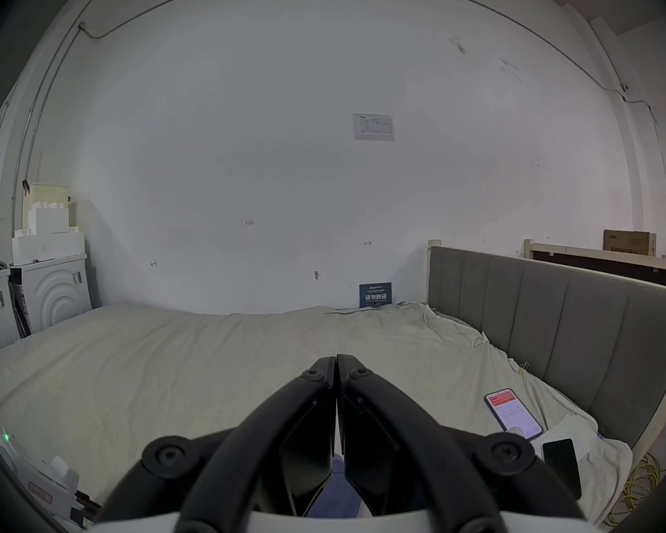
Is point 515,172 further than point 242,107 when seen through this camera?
Yes

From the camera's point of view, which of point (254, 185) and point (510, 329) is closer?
point (510, 329)

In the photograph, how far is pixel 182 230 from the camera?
3.696 feet

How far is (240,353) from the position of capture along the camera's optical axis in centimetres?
72.3

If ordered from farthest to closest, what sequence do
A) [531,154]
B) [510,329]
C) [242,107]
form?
[531,154] → [242,107] → [510,329]

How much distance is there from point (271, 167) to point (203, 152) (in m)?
0.415

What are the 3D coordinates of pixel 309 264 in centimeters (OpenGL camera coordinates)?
(-12.1, 0.8, -119.7)

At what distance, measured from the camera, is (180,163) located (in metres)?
1.070

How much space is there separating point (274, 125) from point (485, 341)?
1349 millimetres

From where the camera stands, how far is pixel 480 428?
13.37 inches

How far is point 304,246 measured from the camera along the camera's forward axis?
3.879 ft

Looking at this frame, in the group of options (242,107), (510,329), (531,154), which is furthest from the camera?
(531,154)

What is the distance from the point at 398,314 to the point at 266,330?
0.583 m

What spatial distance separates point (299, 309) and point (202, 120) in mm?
1212

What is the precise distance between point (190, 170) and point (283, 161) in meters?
0.541

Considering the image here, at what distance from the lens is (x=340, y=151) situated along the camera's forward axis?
112.3cm

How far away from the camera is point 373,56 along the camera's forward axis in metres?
1.032

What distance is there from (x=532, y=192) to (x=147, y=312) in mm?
2590

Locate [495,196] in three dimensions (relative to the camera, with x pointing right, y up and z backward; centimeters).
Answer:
(102.5, 43.2, -120.6)

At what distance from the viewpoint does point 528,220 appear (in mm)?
1244

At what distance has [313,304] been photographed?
1.226m

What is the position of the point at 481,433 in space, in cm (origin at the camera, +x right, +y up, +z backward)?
(28.9, -33.6, -32.7)

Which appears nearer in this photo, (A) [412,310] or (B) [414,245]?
(A) [412,310]
